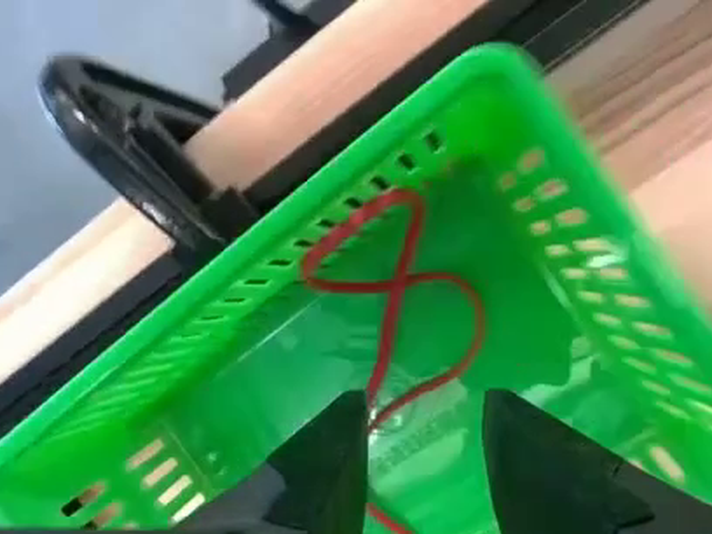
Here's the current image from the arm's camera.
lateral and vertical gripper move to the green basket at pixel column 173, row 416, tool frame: left: 75 mm; down: 33 mm
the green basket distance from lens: 176 mm
